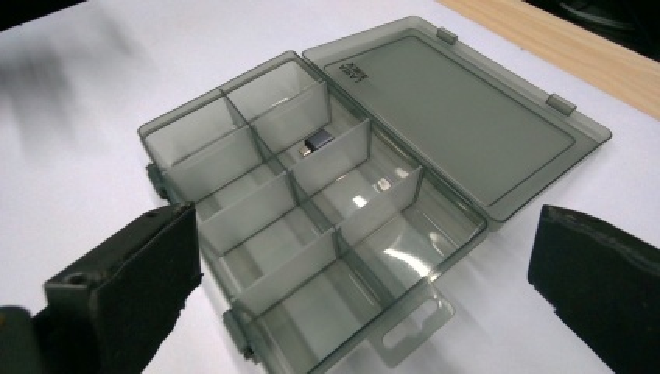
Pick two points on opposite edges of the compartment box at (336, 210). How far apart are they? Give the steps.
Actual span: about 27.8 cm
Edges: (214, 273), (557, 97)
Apparent span = sqrt((557 - 214)^2 + (273 - 97)^2) = 386 px
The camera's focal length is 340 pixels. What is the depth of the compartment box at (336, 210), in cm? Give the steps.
Depth = focal length * actual span / apparent span = 340 * 27.8 / 386 = 24.5 cm
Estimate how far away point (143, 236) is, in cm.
6.8
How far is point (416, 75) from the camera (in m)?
0.290
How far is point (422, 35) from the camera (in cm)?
31.8
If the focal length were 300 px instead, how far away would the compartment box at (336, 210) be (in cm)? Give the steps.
Depth = focal length * actual span / apparent span = 300 * 27.8 / 386 = 21.6 cm
